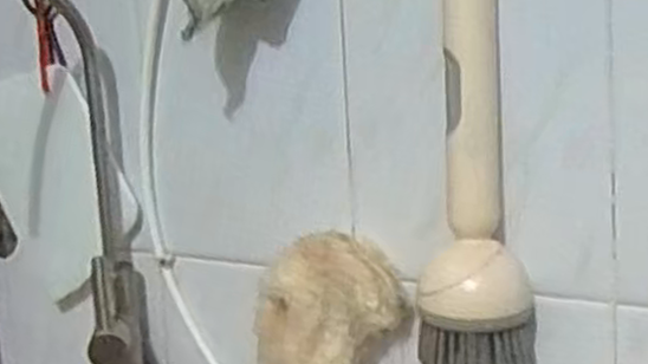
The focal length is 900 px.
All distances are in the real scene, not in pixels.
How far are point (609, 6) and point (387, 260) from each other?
0.189 m

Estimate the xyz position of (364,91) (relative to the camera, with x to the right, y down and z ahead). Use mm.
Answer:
(24, -52, 511)

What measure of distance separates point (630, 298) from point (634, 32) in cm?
13.4

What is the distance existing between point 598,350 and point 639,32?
165 mm

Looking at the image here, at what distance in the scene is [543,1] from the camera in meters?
0.443

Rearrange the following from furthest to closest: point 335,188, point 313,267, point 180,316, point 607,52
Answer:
point 180,316 → point 335,188 → point 313,267 → point 607,52

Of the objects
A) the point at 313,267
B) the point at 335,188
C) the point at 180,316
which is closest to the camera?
the point at 313,267

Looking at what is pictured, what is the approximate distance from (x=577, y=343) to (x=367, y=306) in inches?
4.51

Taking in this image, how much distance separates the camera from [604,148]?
0.441m

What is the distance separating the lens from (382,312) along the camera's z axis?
0.507 m

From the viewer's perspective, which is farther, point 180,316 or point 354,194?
point 180,316

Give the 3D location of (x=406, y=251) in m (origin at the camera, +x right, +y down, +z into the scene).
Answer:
(0.047, 0.039, 0.511)

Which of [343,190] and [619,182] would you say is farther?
[343,190]

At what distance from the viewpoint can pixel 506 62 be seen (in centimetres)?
45.7

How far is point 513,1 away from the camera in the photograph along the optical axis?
449mm

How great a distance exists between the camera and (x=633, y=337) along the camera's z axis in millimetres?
453

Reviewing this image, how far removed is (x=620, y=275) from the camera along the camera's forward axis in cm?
45.0

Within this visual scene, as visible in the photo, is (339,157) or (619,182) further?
(339,157)

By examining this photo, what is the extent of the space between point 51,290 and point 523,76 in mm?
386

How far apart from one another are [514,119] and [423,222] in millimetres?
82

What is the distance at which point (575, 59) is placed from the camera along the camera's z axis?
0.441 meters

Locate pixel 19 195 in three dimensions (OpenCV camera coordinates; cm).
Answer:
(-21.5, 0.9, 66.2)

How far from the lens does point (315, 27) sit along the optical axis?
1.705ft
